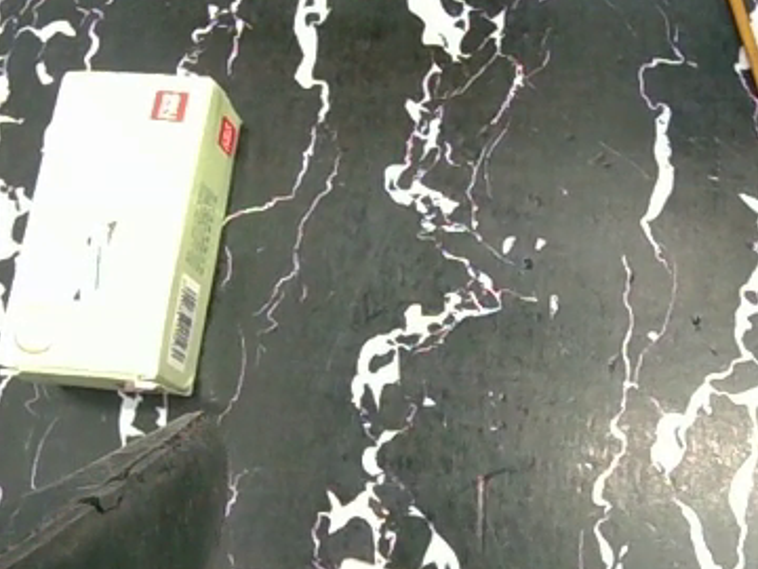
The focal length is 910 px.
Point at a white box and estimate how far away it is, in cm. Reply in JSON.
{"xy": [114, 275], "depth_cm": 30.4}
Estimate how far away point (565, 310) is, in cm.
32.8
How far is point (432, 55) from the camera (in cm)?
36.1
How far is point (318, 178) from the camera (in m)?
0.349
